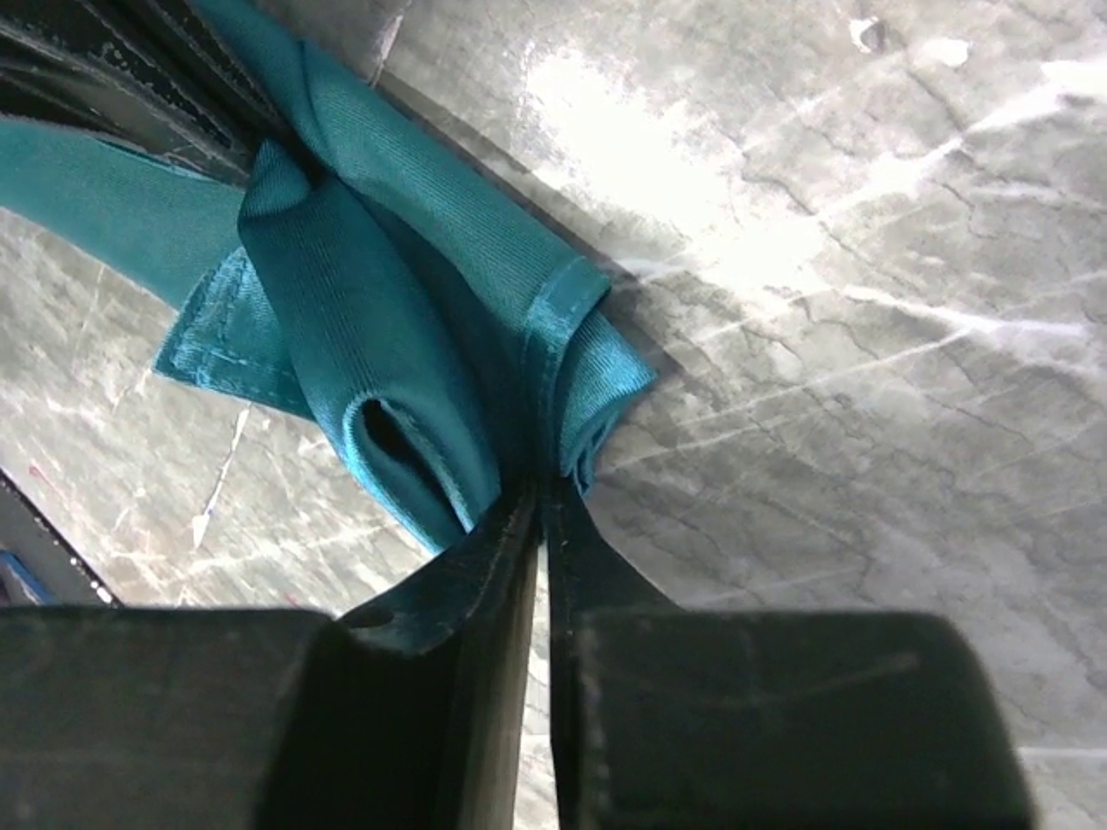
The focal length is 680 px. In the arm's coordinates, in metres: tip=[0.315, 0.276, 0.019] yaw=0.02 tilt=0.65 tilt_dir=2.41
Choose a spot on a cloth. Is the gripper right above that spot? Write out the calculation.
Cloth: pixel (377, 298)
Where the gripper would land: (555, 483)
Gap right in the picture ≈ -0.016 m
Gap up in the picture ≈ 0.048 m
Picture right, in the arm's axes = (cos(yaw), sin(yaw)) = (cos(0.02), sin(0.02)) = (1.000, 0.020)
Picture up, in the arm's axes = (-sin(yaw), cos(yaw)) = (-0.020, 1.000)
Move = gap right × picture right + gap up × picture up = -0.016 × (1.000, 0.020) + 0.048 × (-0.020, 1.000) = (-0.017, 0.048) m
New position = tip + move = (0.315, 0.276) + (-0.017, 0.048) = (0.298, 0.324) m
Distance to move = √((-0.017)² + 0.048²) = 0.051 m
Lined up (within 0.02 m)? 0.051 ≥ 0.02, so no
